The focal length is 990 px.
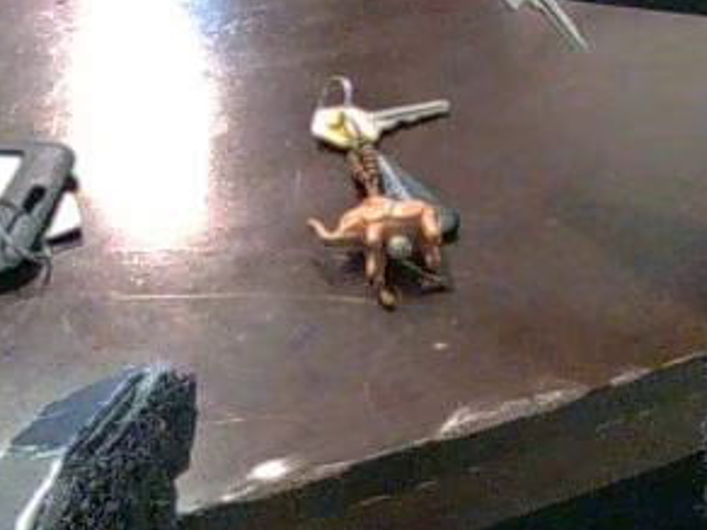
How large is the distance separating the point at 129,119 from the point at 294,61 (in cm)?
7.3

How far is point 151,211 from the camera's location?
0.32m

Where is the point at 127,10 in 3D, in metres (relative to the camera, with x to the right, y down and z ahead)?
(-0.099, -0.111, 0.434)

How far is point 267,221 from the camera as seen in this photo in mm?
315

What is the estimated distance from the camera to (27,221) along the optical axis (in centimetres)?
30.8

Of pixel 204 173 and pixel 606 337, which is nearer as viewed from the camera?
pixel 606 337

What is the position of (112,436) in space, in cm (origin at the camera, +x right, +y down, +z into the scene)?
(-2.2, 1.6, 9.0)

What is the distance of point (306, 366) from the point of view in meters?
0.27

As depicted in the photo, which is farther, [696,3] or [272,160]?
[272,160]

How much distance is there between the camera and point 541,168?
0.34 meters

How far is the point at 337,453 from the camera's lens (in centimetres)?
24.4

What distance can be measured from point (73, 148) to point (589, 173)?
178 mm

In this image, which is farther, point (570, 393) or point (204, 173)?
point (204, 173)

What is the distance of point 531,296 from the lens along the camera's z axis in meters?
0.29

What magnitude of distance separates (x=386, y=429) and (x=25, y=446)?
0.556 feet

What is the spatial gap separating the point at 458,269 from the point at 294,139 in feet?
0.29

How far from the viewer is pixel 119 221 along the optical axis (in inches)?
12.35

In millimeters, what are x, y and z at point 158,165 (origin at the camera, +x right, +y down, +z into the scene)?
(-67, -33, 337)

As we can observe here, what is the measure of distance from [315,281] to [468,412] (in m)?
0.06

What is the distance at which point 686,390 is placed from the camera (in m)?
0.28

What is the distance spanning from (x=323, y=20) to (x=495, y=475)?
234 mm
